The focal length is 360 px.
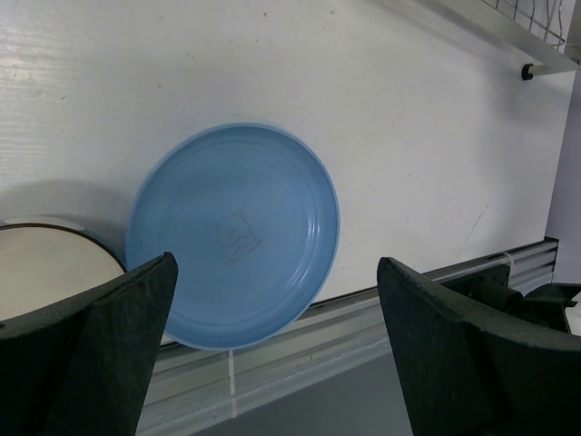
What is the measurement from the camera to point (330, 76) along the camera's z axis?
0.349m

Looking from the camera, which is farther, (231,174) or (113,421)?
(231,174)

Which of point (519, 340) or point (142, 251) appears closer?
point (519, 340)

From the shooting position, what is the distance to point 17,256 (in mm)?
243

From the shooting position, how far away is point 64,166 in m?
0.249

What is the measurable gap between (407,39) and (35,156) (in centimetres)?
37.4

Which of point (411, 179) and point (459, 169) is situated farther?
point (459, 169)

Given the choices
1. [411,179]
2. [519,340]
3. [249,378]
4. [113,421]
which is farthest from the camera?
[411,179]

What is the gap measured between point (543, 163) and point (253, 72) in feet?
1.846

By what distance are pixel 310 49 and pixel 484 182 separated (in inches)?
13.76

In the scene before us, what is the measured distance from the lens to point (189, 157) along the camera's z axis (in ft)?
0.921

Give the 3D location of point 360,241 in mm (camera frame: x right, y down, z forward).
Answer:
(84, 24, 415)

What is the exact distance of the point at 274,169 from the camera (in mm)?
328

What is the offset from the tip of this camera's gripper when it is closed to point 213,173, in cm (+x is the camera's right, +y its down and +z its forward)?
(-5.8, -5.8, 15.1)

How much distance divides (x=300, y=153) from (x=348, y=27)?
14.0 centimetres

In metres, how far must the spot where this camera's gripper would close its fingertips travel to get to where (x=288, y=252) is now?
0.208

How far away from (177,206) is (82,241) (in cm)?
8.2

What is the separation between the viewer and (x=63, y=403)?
0.077m

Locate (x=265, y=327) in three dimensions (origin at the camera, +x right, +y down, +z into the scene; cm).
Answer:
(-2.3, 10.4, 34.5)

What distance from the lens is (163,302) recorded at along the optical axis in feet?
0.448

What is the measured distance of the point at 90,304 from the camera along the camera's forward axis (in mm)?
92

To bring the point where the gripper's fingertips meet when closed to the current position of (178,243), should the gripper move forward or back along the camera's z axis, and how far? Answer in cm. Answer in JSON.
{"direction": "forward", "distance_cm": 14.7}

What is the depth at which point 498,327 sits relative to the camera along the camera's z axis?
7.5 centimetres

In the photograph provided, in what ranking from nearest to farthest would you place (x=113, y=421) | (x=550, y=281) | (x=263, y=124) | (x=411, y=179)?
(x=113, y=421), (x=263, y=124), (x=411, y=179), (x=550, y=281)

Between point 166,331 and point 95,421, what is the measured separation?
0.203m

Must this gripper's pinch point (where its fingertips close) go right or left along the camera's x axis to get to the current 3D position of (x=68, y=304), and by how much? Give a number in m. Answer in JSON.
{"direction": "left", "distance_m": 0.052}

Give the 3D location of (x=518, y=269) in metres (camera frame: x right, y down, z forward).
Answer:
(0.418, 0.089, 0.640)
